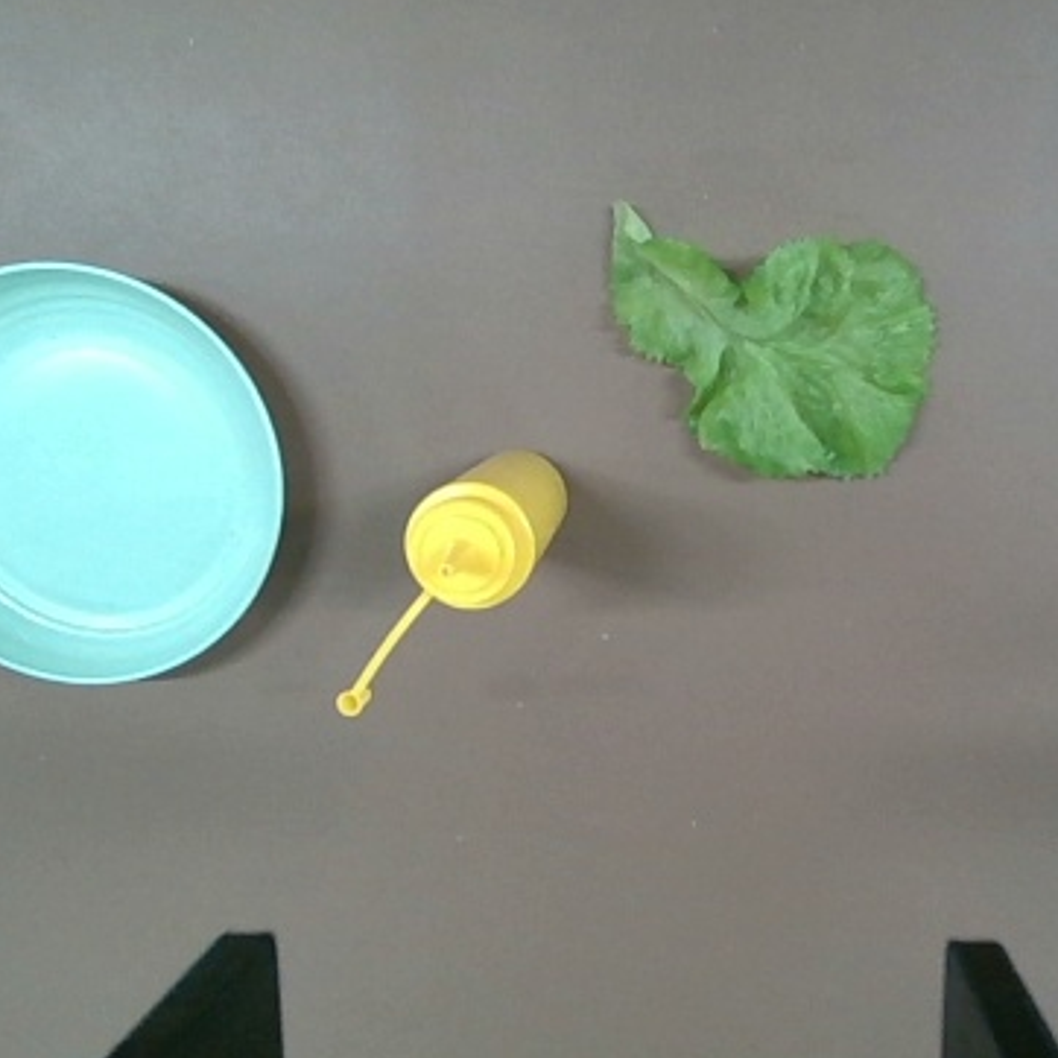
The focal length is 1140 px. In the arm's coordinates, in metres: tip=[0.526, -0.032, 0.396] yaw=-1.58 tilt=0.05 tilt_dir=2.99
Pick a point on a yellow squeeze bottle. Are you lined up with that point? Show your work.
Yellow squeeze bottle: pixel (477, 536)
Where the gripper would land: (672, 543)
Error right in the image ≈ -0.065 m
Error up in the image ≈ 0.027 m
Image right, in the arm's axes = (cos(yaw), sin(yaw)) = (cos(-1.58), sin(-1.58)) = (-0.009, -1.000)
Image up, in the arm's axes = (-sin(yaw), cos(yaw)) = (1.000, -0.009)
Move = error right × image right + error up × image up = -0.065 × (-0.009, -1.000) + 0.027 × (1.000, -0.009) = (0.028, 0.065) m
Goal = tip + move = (0.526, -0.032) + (0.028, 0.065) = (0.554, 0.033) m
Distance to move = √(0.028² + 0.065²) = 0.071 m
Lined up (within 0.02 m)? 0.071 ≥ 0.02, so no
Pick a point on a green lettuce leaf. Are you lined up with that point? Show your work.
Green lettuce leaf: pixel (802, 358)
Where the gripper would land: (672, 543)
Error right in the image ≈ 0.062 m
Error up in the image ≈ 0.090 m
Image right, in the arm's axes = (cos(yaw), sin(yaw)) = (cos(-1.58), sin(-1.58)) = (-0.009, -1.000)
Image up, in the arm's axes = (-sin(yaw), cos(yaw)) = (1.000, -0.009)
Move = error right × image right + error up × image up = 0.062 × (-0.009, -1.000) + 0.090 × (1.000, -0.009) = (0.089, -0.063) m
Goal = tip + move = (0.526, -0.032) + (0.089, -0.063) = (0.615, -0.095) m
Distance to move = √(0.089² + (-0.063)²) = 0.109 m
Lined up (within 0.02 m)? 0.109 ≥ 0.02, so no
